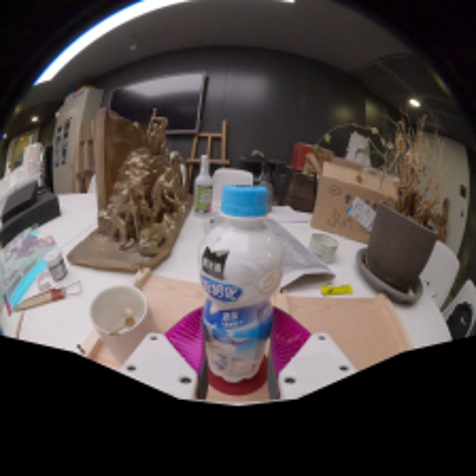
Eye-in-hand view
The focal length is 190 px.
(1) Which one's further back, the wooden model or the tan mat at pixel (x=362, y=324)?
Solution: wooden model
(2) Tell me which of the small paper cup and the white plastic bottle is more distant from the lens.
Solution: small paper cup
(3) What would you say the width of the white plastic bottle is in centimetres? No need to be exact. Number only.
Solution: 4
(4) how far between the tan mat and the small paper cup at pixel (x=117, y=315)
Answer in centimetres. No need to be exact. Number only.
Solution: 43
